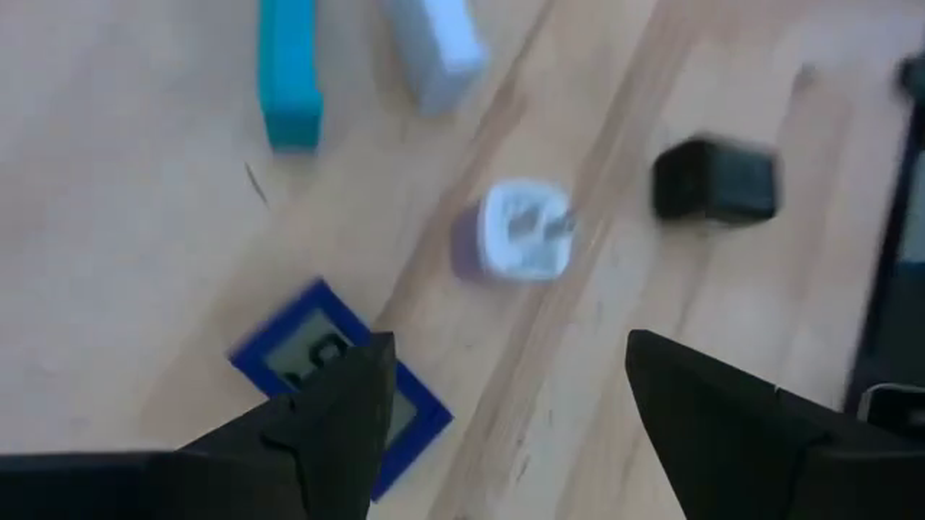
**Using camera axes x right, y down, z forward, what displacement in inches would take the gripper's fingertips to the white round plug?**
[0.2, -1.1, 1.3]

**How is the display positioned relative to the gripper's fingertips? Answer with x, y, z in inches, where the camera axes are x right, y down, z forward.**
[-2.3, 0.2, 1.1]

